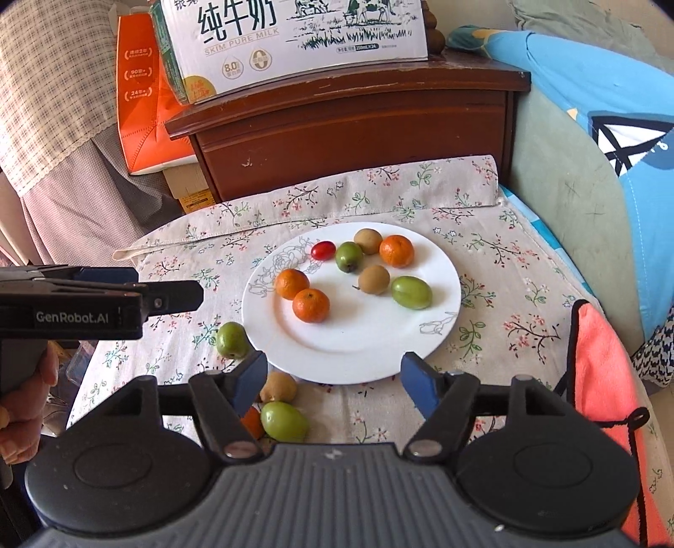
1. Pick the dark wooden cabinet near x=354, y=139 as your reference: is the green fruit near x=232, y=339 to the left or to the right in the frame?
left
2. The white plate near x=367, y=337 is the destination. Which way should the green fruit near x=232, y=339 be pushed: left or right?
right
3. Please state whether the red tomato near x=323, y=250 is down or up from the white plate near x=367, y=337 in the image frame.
up
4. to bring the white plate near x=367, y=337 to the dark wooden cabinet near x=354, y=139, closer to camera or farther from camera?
farther
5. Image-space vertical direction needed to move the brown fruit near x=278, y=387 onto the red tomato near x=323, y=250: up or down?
up
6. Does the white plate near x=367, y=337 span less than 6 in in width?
no
